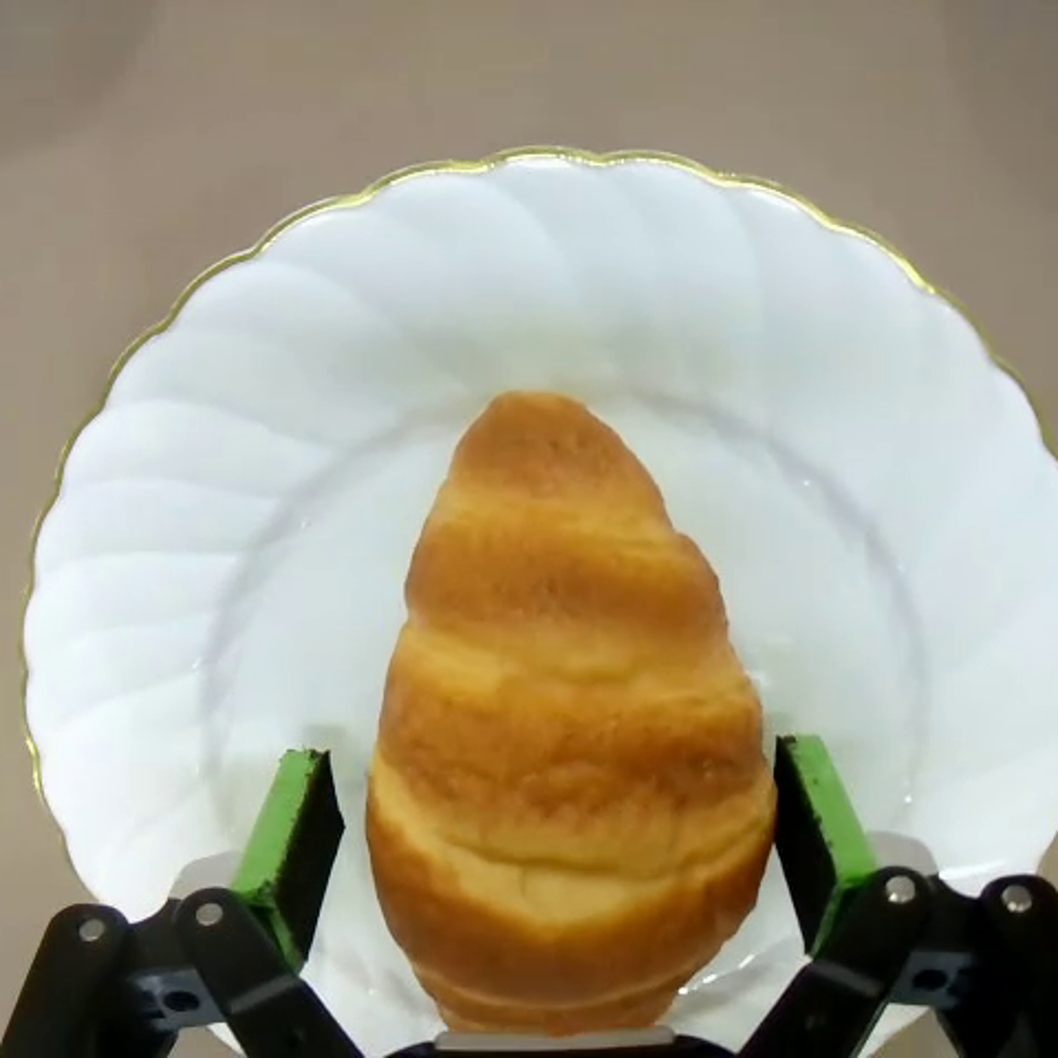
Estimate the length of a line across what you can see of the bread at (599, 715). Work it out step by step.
Real span: about 6.0 cm
Endpoints: (382, 705), (763, 724)
Span in the image = sqrt((763 - 382)^2 + (724 - 705)^2) = 381 px
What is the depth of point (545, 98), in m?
0.13
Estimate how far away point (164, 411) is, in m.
0.13
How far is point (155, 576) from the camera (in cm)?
13.9
